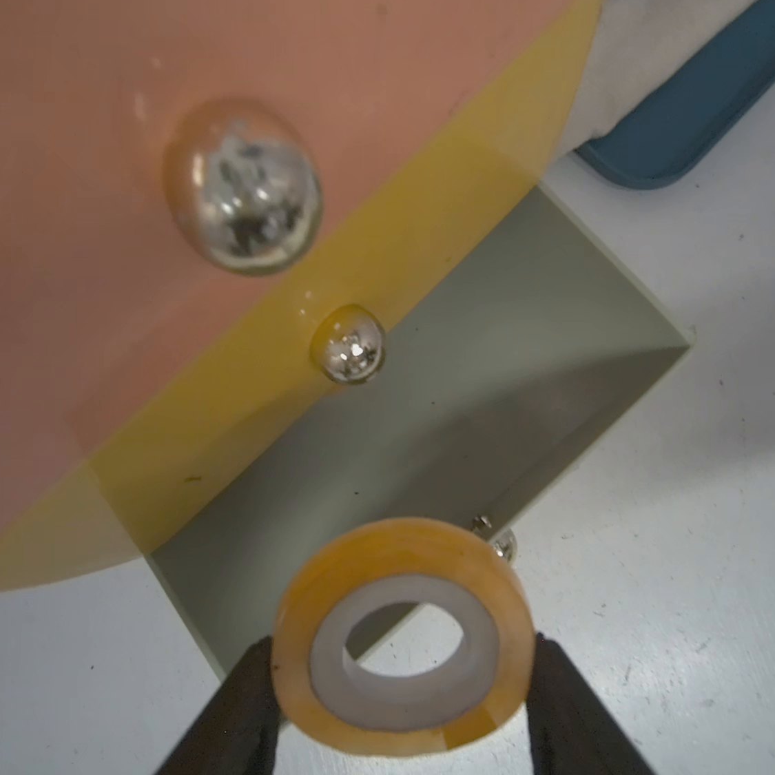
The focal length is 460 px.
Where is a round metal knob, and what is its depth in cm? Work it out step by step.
Position in the image: (238, 170)
Edges: (176, 221), (307, 155)
Span in pixels = √((307 − 176)² + (221 − 155)²) = 147 px
True span ≈ 1.9 cm
Distance from the camera = focal length × true span ÷ span in pixels = 460 × 1.9 ÷ 147 = 5.9 cm
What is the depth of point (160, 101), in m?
0.057
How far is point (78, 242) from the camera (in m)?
0.062
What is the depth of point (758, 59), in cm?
29.5
